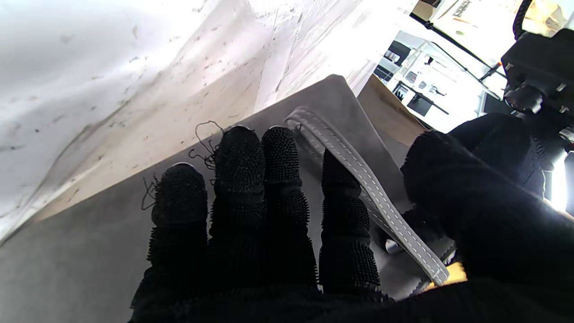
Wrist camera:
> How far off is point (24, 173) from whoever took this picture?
12.2 cm
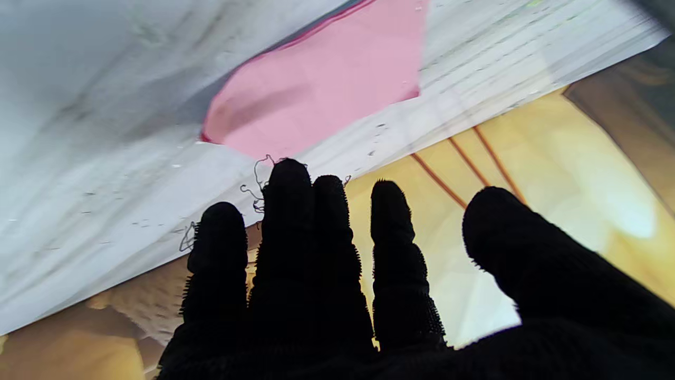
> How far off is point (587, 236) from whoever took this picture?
50.3 cm
